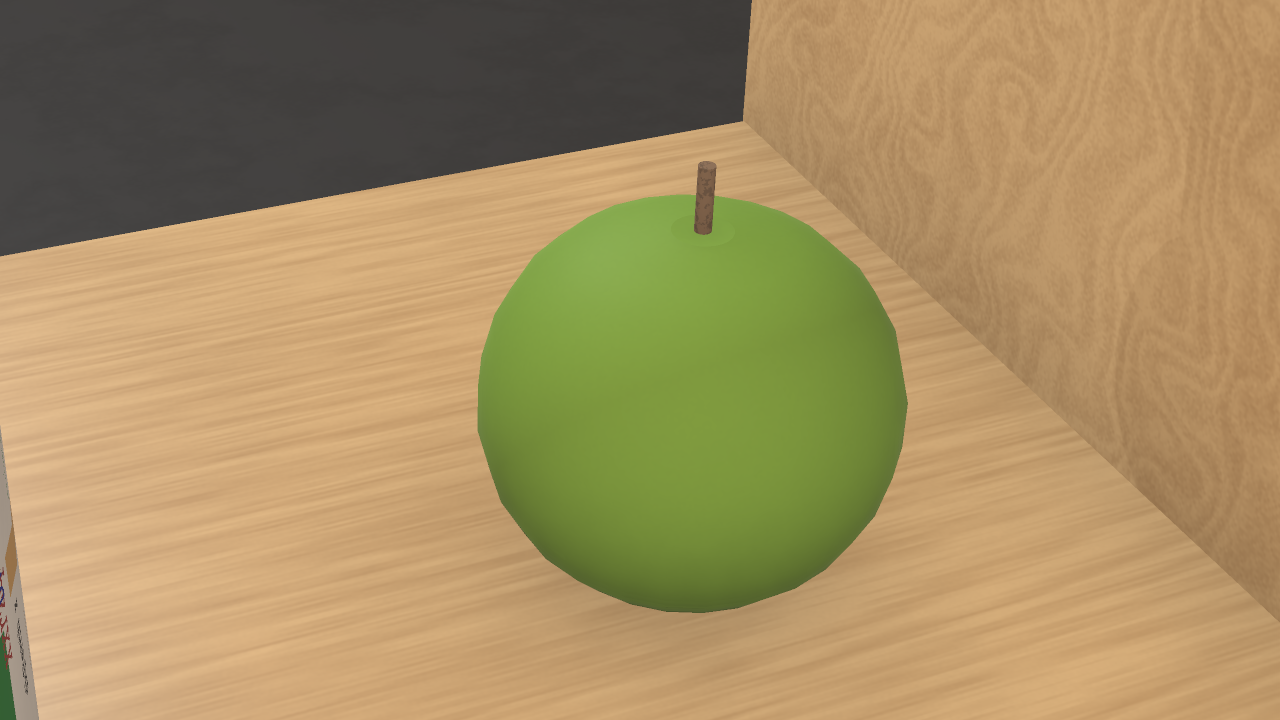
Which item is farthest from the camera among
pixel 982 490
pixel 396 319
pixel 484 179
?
pixel 484 179

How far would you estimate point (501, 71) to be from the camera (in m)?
1.128

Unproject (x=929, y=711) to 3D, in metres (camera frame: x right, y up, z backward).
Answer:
(0.041, -0.049, -0.321)

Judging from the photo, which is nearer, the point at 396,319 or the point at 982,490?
the point at 982,490

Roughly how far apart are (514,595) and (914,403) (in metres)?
0.085

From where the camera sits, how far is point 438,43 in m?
1.152

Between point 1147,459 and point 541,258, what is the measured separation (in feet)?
0.349

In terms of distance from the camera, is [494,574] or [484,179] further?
[484,179]

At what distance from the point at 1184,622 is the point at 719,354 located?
0.089m

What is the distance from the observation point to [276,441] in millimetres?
369

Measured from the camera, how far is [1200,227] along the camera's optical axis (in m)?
0.339

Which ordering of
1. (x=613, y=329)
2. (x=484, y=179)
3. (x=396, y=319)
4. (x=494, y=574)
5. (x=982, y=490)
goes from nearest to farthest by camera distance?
(x=613, y=329), (x=494, y=574), (x=982, y=490), (x=396, y=319), (x=484, y=179)

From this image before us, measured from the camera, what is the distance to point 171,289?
1.332 ft

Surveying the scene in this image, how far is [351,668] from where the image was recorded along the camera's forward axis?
32.4cm

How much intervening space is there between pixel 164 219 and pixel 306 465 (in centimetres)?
65.2

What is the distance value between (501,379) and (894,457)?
0.185ft

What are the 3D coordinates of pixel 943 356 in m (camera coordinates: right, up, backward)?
(0.053, 0.001, -0.399)

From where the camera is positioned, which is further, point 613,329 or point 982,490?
point 982,490

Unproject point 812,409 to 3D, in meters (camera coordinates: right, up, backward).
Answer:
(0.023, -0.007, -0.306)

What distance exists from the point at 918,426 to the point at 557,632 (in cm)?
8.1

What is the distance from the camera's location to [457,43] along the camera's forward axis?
115.3cm

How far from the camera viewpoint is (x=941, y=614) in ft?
1.114

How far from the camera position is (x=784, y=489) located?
1.005ft
